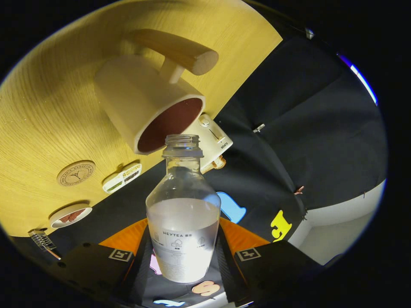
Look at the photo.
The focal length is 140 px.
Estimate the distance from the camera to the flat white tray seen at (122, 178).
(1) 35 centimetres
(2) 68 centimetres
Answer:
1
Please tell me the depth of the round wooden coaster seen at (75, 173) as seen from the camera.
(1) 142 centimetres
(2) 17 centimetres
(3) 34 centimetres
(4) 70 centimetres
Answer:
2
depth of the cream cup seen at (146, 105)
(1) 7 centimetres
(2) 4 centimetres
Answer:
1
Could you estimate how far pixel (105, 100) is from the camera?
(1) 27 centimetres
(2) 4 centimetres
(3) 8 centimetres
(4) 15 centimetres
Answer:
3
